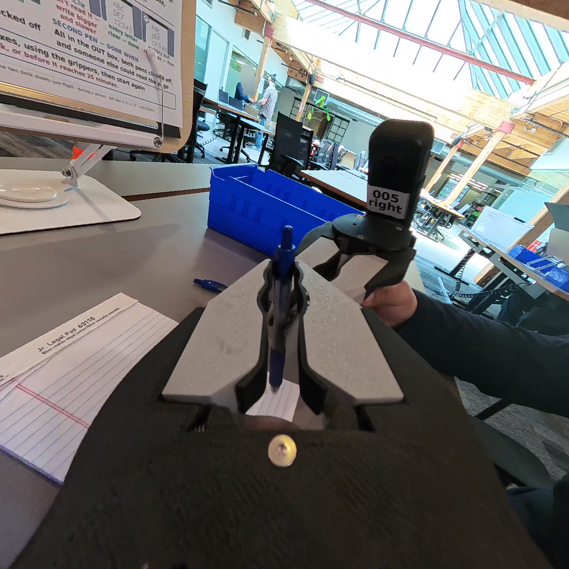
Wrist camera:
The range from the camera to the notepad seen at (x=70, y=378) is 17.0 centimeters.
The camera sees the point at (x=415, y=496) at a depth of 4.4 centimeters.
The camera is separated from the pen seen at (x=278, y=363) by 16.6 centimeters.
